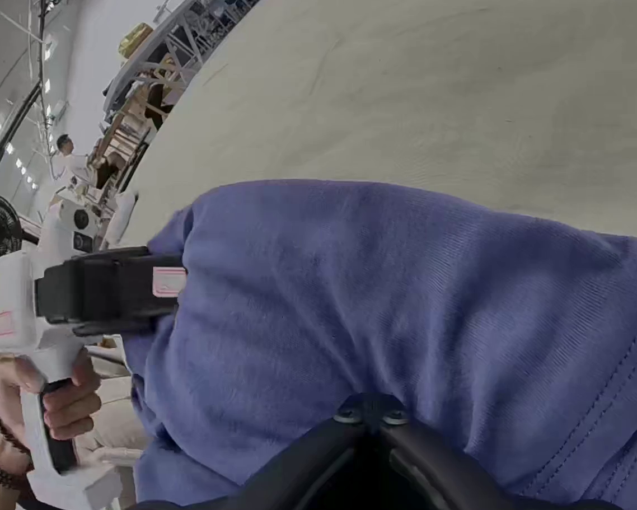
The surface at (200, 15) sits 5000 mm from the camera.
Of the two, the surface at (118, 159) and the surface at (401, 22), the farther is the surface at (118, 159).
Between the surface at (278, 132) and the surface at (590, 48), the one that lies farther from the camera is the surface at (278, 132).
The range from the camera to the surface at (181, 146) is 529 mm.
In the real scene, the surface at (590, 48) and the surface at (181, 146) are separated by 585 mm, point to point.
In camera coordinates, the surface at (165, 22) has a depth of 957 mm.
